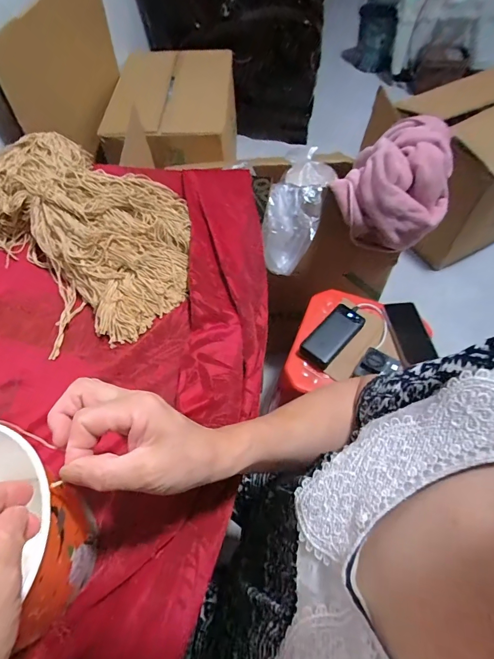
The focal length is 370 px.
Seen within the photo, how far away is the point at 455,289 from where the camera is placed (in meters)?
1.625

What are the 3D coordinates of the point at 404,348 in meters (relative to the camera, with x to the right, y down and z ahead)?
(0.364, 0.043, 0.849)

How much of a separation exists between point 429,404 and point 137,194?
1.431 feet

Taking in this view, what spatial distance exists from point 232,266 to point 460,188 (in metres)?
1.091

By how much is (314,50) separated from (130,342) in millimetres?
2203

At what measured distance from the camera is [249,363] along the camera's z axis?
449mm

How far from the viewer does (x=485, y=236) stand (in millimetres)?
1494

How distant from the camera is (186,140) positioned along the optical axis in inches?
51.60

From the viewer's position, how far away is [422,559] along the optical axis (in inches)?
8.12

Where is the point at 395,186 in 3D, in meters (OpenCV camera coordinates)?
(0.304, -0.293, 0.752)

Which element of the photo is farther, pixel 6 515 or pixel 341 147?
pixel 341 147

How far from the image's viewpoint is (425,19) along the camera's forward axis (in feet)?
6.076

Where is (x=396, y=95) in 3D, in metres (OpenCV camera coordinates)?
(0.888, -1.394, 2.192)

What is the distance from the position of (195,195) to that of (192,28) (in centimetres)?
184.9

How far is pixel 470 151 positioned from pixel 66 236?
4.154 ft

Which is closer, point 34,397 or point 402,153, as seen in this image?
point 34,397

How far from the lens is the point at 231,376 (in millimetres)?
426

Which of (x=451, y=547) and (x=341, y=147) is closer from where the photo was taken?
(x=451, y=547)

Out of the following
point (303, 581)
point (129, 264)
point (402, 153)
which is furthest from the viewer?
point (402, 153)

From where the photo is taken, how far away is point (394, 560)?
8.47 inches

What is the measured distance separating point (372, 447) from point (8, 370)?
1.359ft

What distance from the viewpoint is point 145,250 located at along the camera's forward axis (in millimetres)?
485

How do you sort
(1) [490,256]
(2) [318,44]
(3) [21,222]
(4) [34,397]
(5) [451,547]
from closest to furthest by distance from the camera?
(5) [451,547], (4) [34,397], (3) [21,222], (1) [490,256], (2) [318,44]
